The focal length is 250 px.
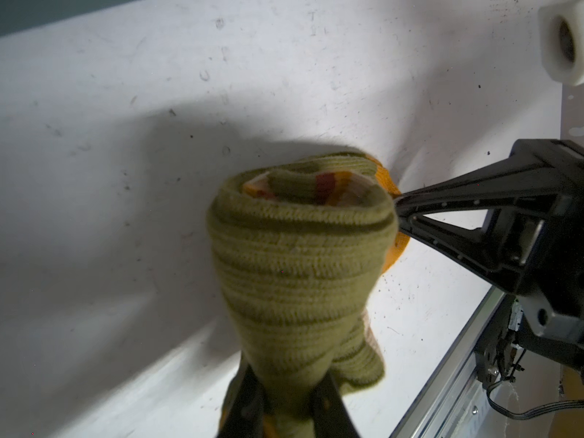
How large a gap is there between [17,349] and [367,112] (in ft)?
0.582

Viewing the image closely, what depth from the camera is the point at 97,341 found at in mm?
87

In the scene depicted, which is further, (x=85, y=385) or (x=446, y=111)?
(x=446, y=111)

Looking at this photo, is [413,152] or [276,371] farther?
[413,152]

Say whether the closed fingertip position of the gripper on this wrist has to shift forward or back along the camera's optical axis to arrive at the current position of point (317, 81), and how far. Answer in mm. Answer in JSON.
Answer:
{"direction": "forward", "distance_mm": 27}

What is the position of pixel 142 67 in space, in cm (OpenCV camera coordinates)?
(-5.1, -4.8, 8.1)

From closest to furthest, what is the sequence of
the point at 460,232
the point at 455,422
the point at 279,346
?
the point at 279,346, the point at 460,232, the point at 455,422

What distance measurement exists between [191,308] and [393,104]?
160mm

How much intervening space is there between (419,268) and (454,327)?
10.7 cm

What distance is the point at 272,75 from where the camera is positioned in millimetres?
108

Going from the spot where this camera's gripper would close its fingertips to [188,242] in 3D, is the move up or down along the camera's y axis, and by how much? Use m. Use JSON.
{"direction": "up", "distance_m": 0.040}

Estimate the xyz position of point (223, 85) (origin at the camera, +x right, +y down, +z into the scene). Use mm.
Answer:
(-28, -50, 97)

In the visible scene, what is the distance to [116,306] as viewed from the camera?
8.9cm

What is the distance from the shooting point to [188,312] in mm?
105

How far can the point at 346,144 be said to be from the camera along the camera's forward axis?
0.139m

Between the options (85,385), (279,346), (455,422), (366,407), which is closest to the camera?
(279,346)

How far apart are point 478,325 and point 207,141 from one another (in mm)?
359

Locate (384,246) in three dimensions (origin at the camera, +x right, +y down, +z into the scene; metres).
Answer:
(0.025, 0.007, 0.069)

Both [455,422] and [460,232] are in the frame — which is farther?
[455,422]

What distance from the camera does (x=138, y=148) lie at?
0.276ft

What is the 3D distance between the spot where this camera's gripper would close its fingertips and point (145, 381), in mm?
57

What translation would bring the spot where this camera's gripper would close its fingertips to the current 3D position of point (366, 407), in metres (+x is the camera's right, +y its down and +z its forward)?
(0.060, 0.084, 0.096)

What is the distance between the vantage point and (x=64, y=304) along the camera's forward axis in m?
0.080

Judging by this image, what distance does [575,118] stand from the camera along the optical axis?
0.439m

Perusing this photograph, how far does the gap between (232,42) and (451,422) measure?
39.1 cm

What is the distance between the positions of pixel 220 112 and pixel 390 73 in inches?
4.54

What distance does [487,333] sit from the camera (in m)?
0.307
